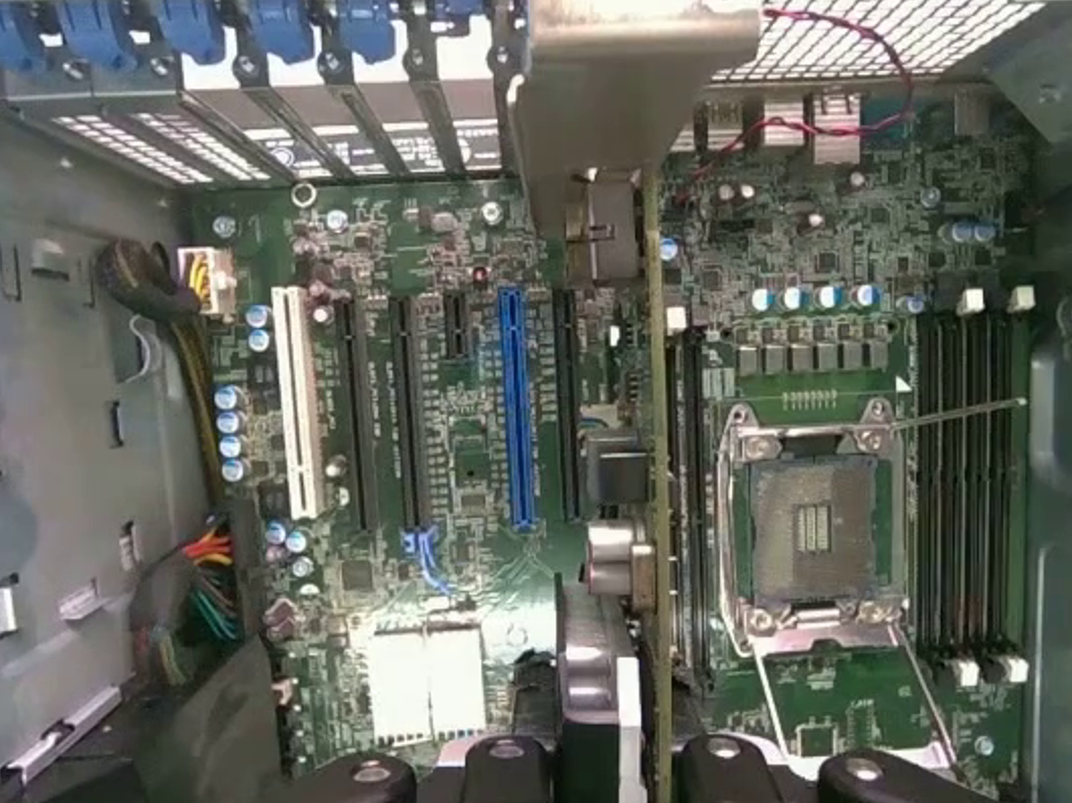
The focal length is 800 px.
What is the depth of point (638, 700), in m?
0.12
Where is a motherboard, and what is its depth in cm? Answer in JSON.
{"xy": [421, 383], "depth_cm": 30.7}
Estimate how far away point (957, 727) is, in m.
0.33
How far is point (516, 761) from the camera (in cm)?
10.5
